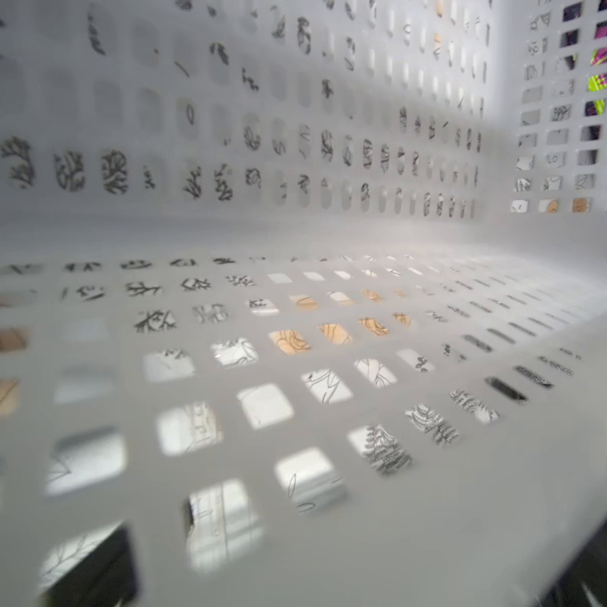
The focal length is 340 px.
Query: In the wrist camera image, what side-to-side and up-down translation aligns the tool tip with the smooth white plastic basket at x=121, y=163, in cm? Reply in plain English.
Result: 6.3 cm to the left and 7.8 cm up, then it's aligned.
Query: Along the gripper's axis, how far is the smooth white plastic basket at x=121, y=163 ahead of the jaws, in cm? Tell me briefly.
Result: The smooth white plastic basket at x=121, y=163: 3.7 cm.
